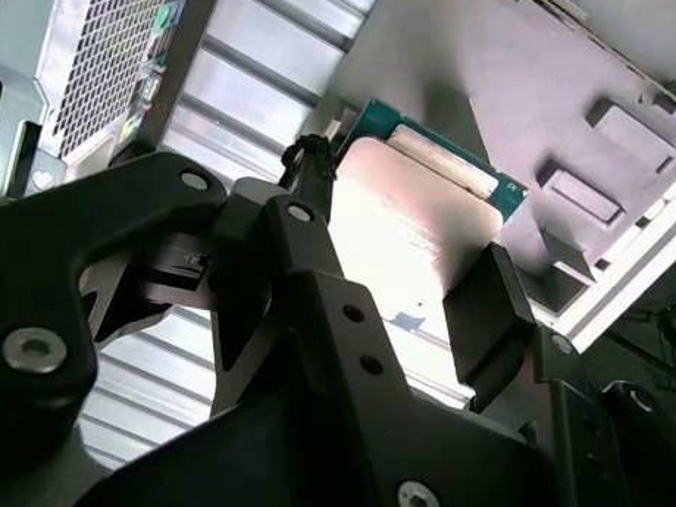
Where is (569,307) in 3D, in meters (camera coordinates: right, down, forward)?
(0.150, 0.035, 0.371)

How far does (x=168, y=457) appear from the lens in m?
0.065

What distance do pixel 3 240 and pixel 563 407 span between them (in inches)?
3.44

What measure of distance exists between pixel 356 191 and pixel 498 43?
232 mm

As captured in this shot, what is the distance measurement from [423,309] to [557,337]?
0.044 m

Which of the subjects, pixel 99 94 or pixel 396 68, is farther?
pixel 396 68

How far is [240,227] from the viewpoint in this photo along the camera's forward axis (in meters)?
0.111

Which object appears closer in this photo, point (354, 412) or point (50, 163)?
point (354, 412)

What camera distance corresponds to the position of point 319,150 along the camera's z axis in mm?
146

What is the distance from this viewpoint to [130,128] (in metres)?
0.341

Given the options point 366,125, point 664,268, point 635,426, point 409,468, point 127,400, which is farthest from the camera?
point 127,400

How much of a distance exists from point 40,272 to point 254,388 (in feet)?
0.125

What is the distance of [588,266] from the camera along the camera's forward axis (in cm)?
38.0

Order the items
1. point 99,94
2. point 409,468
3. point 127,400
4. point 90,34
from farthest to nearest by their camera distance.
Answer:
1. point 127,400
2. point 99,94
3. point 90,34
4. point 409,468

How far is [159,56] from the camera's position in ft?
1.072

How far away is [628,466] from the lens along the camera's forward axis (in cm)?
10.4

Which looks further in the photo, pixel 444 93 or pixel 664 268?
pixel 664 268

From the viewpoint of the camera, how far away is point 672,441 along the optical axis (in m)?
0.102

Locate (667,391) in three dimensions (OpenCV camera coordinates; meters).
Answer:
(0.882, 0.369, 1.512)

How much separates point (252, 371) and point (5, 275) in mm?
40

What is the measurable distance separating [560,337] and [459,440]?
52 mm

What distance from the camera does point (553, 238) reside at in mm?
384

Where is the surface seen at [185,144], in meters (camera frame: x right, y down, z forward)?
(-0.099, -0.071, 0.385)
